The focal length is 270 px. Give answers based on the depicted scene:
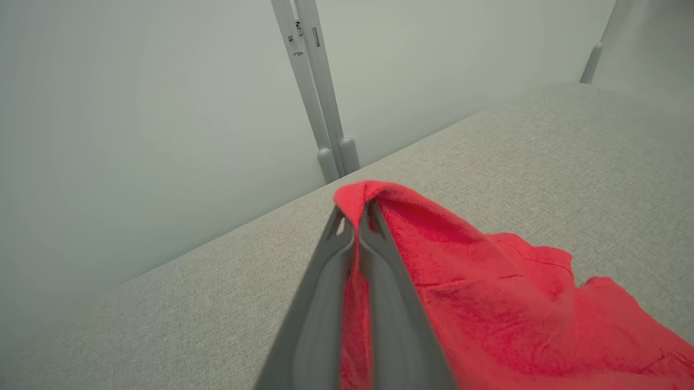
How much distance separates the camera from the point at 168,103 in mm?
464

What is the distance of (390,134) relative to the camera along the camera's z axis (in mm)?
761

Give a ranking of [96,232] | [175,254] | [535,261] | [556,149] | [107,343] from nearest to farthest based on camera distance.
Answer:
[535,261] < [107,343] < [556,149] < [96,232] < [175,254]

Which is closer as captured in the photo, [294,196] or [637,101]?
[637,101]

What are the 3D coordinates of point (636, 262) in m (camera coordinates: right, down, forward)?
(0.274, 0.072, 0.237)

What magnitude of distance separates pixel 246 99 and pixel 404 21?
38.9 cm

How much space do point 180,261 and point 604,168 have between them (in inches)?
22.40

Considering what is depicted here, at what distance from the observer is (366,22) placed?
21.66 inches

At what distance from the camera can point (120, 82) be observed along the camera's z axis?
414 mm

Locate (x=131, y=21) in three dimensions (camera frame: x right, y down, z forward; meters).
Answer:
(-0.327, -0.251, 0.381)

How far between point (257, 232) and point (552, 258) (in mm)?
339

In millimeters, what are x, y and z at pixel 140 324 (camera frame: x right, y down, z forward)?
(-226, 151, 279)

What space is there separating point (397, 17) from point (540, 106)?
34.7 centimetres

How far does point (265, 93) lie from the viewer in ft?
1.764

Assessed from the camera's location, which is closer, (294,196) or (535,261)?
(535,261)

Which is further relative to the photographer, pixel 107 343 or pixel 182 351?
pixel 107 343

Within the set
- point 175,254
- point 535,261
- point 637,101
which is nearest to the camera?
point 535,261

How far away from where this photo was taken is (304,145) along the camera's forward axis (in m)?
0.650

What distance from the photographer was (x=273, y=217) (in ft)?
1.255

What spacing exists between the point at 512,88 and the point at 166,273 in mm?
1079

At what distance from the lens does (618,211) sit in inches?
10.96

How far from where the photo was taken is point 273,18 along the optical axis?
1.539 feet

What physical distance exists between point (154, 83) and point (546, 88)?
71.9cm
